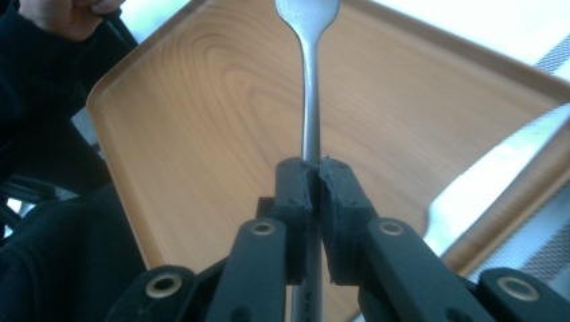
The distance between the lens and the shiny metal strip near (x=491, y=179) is 6.1 inches.
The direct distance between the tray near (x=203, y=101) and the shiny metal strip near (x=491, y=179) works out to 9.0 inches.
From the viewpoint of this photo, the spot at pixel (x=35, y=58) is 12.7 inches away.
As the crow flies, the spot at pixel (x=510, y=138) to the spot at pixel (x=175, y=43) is 12.7 inches.
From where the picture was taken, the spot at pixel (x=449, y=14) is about 8.8 inches away.
